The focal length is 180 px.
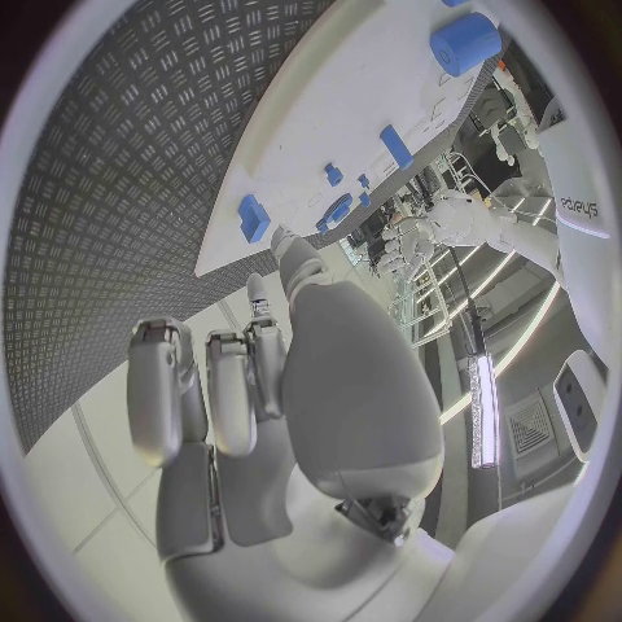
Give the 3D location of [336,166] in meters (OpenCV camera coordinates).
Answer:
(0.030, -0.111, 0.145)

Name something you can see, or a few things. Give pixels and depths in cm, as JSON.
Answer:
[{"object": "small blue peg", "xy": [254, 217], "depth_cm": 12.2}]

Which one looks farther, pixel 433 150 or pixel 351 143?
pixel 433 150

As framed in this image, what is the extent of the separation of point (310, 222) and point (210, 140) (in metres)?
0.23

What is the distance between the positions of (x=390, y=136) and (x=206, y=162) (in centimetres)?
16.0

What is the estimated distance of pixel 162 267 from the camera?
11.8cm

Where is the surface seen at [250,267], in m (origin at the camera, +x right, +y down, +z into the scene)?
(-0.093, -0.059, 0.286)

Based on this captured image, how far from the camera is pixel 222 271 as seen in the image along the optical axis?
214mm

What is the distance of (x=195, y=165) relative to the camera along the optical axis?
0.245 ft

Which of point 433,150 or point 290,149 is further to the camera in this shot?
point 433,150

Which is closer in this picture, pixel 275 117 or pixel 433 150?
pixel 275 117

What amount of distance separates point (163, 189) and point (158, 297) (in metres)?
0.11

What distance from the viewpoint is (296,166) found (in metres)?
0.11

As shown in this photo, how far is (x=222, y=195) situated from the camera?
107 mm

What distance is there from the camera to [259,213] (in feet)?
0.40

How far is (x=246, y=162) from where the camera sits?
8.8cm

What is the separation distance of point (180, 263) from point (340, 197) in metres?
0.25

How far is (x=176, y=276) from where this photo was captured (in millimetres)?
145
